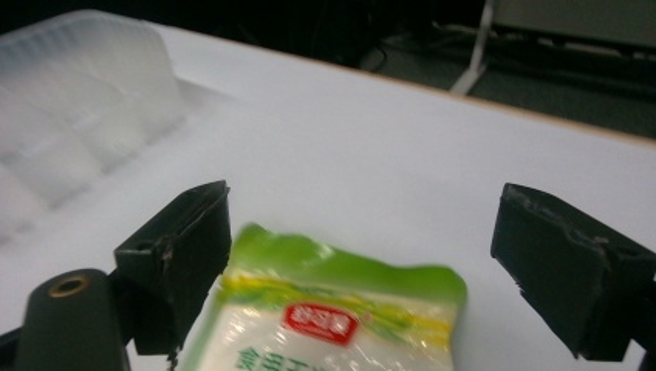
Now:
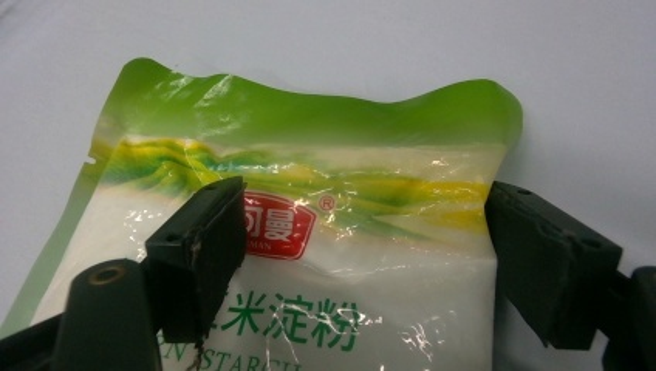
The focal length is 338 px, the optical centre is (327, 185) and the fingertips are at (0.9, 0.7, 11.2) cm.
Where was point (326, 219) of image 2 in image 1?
[365, 326]
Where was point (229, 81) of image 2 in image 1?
[302, 238]
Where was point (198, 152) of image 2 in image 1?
[283, 284]
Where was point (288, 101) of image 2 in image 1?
[338, 255]
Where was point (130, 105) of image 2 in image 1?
[240, 252]
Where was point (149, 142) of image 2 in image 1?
[256, 278]
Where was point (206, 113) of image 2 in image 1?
[289, 259]
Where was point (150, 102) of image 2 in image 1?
[253, 250]
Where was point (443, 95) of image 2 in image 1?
[424, 271]
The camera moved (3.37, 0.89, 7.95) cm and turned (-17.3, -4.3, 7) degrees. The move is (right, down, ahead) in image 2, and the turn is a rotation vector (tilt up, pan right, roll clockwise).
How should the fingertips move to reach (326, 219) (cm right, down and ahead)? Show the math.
Same point in image 1: (365, 326)
Lens distortion: small
With the camera's turn undone = (365, 326) rotated by (17.3, 4.3, -7) degrees = (397, 211)
Parallax in x = 397 − 326 = 71 px
Pixels from centre = 397 − 327 = 70 px
Depth = (focal length × move right − pixels from centre × move ahead) / parallax = (338 × 3.37 − 70 × 7.95) / 71 = (1139.06 − 556.5) / 71 = 582.56 / 71 = 8.2 cm
Right of the camera = (x − centre x) × depth / focal length = (326 − 327) × 8.2 / 338 = 0.0 cm
Down from the camera = (y − centre y) × depth / focal length = (219 − 185) × 8.2 / 338 = 0.8 cm
Offset = (right, down, depth) − fingertips = (0.0, 0.8, 8.2) − (0.9, 0.7, 11.2) = (-0.9, 0.1, -3.0) cm
Would closing now pinch that exact spot? maybe
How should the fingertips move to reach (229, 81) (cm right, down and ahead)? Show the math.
Same point in image 1: (302, 238)
Lens distortion: small
With the camera's turn undone = (302, 238) rotated by (17.3, 4.3, -7) degrees = (328, 136)
Parallax in x = 328 − 229 = 99 px
Pixels from centre = 328 − 327 = 1 px
Depth = (focal length × move right − pixels from centre × move ahead) / parallax = (338 × 3.37 − 1 × 7.95) / 99 = (1139.06 − 7.95) / 99 = 1131.11 / 99 = 11.4 cm
Right of the camera = (x − centre x) × depth / focal length = (229 − 327) × 11.4 / 338 = -3.3 cm
Down from the camera = (y − centre y) × depth / focal length = (81 − 185) × 11.4 / 338 = -3.5 cm
Offset = (right, down, depth) − fingertips = (-3.3, -3.5, 11.4) − (0.9, 0.7, 11.2) = (-4.2, -4.2, 0.2) cm
Would closing now pinch that exact spot? no
